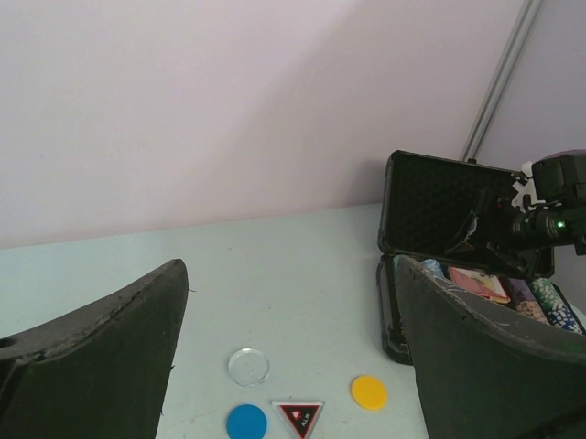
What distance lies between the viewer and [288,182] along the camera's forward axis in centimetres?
83.3

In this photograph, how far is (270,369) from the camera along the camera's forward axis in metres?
0.552

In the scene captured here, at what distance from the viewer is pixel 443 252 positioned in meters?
0.735

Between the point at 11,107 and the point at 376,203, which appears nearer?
the point at 11,107

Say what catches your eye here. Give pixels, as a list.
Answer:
- clear disc [248, 366]

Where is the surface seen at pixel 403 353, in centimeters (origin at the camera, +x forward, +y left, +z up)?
(56.3, -15.9, -19.3)

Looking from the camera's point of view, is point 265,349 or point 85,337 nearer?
point 85,337

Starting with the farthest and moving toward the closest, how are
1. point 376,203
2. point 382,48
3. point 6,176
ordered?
point 376,203
point 382,48
point 6,176

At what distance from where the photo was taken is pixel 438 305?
10.4 centimetres

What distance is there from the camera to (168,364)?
127 millimetres

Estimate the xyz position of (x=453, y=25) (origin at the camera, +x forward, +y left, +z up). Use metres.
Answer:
(0.758, -0.312, 0.378)

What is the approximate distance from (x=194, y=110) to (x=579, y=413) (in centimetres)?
68.0

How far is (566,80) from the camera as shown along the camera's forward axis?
0.763 metres

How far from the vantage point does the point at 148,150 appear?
678mm

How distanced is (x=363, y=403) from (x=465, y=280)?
0.954ft

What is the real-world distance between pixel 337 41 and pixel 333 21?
1.38 inches

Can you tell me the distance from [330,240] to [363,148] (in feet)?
0.705

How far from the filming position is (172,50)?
1.967ft
